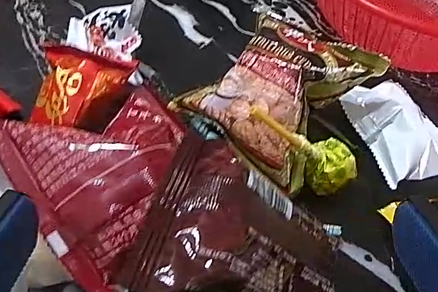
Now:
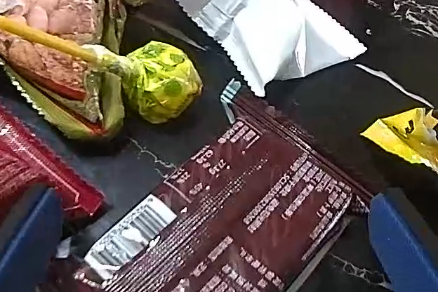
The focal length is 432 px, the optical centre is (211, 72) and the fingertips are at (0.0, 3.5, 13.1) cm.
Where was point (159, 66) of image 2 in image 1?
[335, 156]
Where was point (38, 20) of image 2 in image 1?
[262, 109]
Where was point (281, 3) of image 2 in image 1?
[416, 123]
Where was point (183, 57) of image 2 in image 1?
[349, 153]
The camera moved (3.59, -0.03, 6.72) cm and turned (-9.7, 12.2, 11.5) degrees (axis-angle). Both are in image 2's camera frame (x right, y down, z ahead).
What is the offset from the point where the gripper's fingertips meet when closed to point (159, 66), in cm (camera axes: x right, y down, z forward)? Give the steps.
Same point in image 1: (335, 156)
Lens distortion: too large to triangulate
Depth by eye ≈ 14.0 cm
Right of the camera = (x − centre x) × depth ÷ focal length = (159 − 211) × 14.0 ÷ 432 = -1.7 cm
Down from the camera = (y − centre y) × depth ÷ focal length = (66 − 72) × 14.0 ÷ 432 = -0.2 cm
Offset = (right, down, depth) − fingertips = (-1.7, -0.2, 14.0) − (0.0, 3.5, 13.1) = (-1.7, -3.7, 0.9) cm
Would closing now pinch that exact spot? no
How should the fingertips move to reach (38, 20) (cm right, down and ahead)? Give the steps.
Same point in image 1: (262, 109)
Lens distortion: too large to triangulate
Depth by eye ≈ 13.1 cm
Right of the camera ≈ -5.6 cm
Down from the camera ≈ -1.7 cm
Offset = (right, down, depth) − fingertips = (-5.6, -1.7, 13.1) − (0.0, 3.5, 13.1) = (-5.6, -5.2, 0.0) cm
Would closing now pinch that exact spot? no
